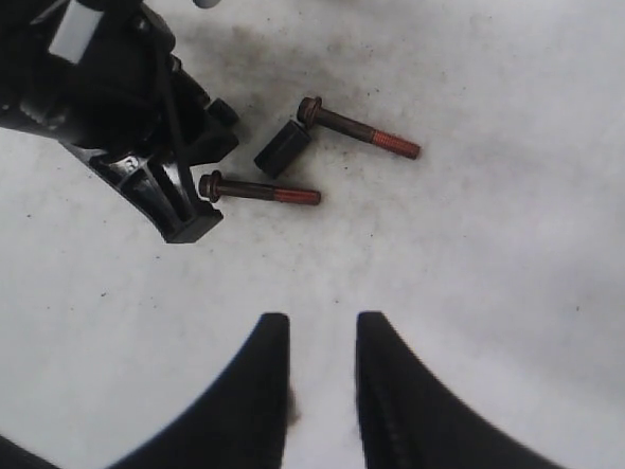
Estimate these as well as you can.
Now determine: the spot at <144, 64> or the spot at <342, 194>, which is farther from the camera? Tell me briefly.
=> Probably the spot at <342, 194>.
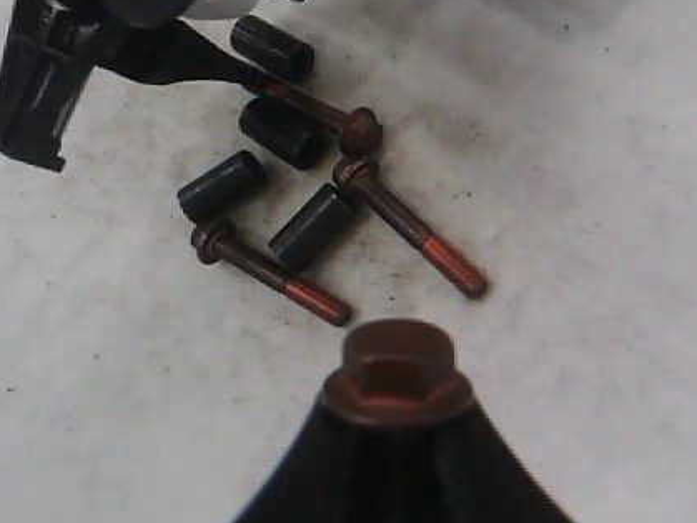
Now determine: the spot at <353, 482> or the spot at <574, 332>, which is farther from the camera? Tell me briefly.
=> Probably the spot at <574, 332>.
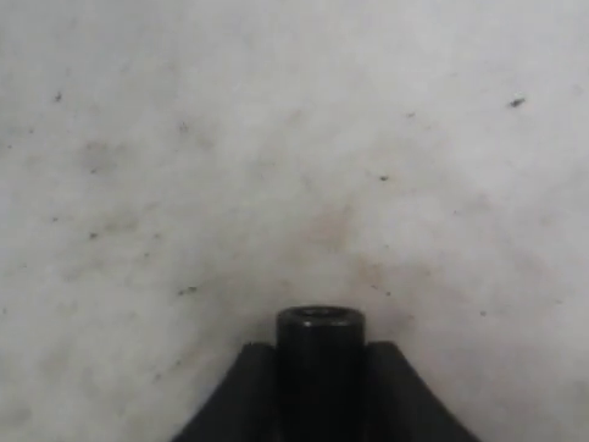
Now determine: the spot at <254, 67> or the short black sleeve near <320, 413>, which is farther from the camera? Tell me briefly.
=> Probably the spot at <254, 67>.
